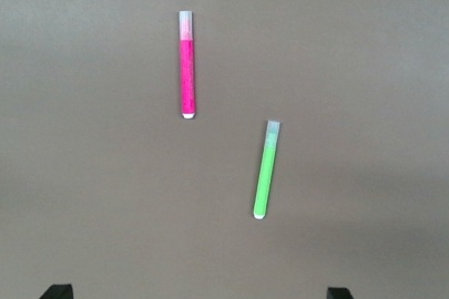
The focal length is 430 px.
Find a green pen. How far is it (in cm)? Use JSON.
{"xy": [273, 126], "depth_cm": 55.6}
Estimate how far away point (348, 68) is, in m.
0.546
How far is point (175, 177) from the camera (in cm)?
57.3
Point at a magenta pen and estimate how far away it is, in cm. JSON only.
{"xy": [184, 16], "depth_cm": 53.2}
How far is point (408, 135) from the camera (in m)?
0.562
